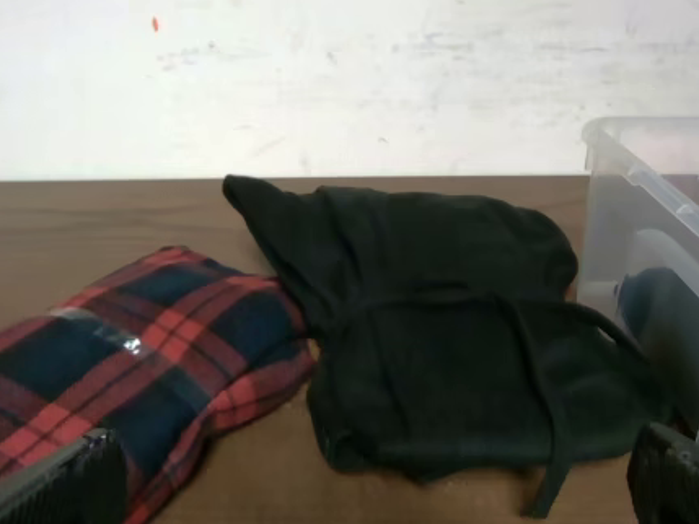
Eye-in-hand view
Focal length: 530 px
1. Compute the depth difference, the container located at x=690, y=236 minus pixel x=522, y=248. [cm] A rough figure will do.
-13 cm
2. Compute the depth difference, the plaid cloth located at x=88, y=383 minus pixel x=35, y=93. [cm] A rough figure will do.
-31 cm
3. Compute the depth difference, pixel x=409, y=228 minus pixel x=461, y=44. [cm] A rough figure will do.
-16 cm
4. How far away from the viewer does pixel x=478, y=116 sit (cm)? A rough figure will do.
57 cm
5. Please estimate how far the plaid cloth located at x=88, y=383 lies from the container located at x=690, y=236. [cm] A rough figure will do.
29 cm
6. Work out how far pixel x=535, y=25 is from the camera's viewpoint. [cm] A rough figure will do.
52 cm
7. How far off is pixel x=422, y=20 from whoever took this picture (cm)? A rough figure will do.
52 cm
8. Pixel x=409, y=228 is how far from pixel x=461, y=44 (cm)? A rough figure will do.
27 cm
